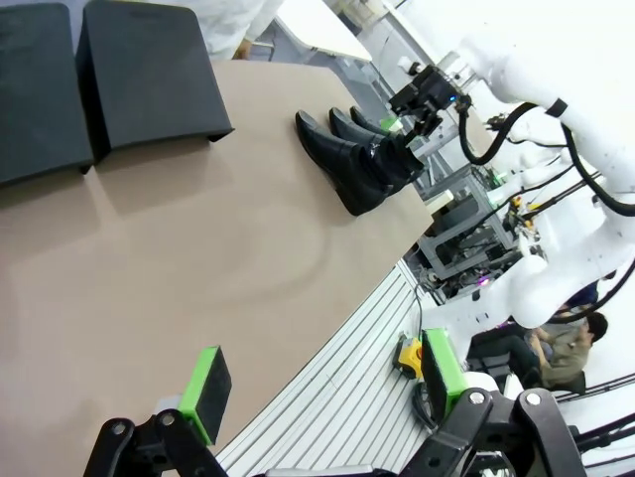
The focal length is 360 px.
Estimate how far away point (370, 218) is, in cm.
83.0
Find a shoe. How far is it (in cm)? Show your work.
Location: (347, 163)
Edge pixels: (322, 169), (357, 144)
Size in pixels = sqrt((357 - 322)^2 + (169 - 144)^2) = 43 px
Actual size: about 9.4 cm
Distance = focal length * actual size / size in pixels = 360 * 9.4 / 43 = 78.7 cm
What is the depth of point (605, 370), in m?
2.121
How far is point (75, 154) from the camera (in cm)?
33.4
